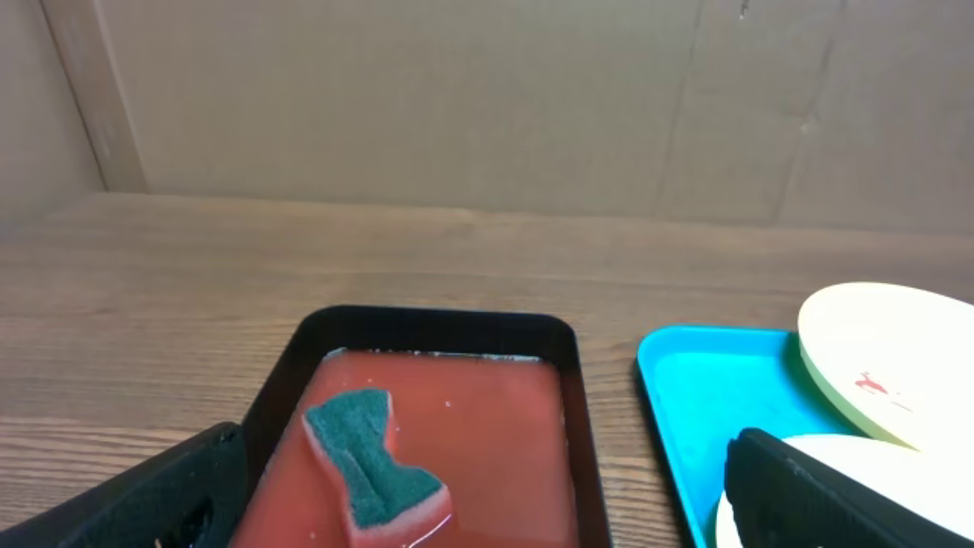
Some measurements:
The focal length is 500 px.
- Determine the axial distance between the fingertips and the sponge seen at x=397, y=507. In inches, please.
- Approximately 3.5 in.
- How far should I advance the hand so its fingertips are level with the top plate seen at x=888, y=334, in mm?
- 254 mm more.
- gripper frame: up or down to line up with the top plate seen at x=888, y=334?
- Shift down.
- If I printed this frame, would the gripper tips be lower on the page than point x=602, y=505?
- No.
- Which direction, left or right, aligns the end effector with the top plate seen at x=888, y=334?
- Right, that's it.
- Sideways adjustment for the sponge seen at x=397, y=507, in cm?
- 4.2 cm left, approximately.
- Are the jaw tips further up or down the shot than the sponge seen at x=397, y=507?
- The jaw tips are further up in the shot.
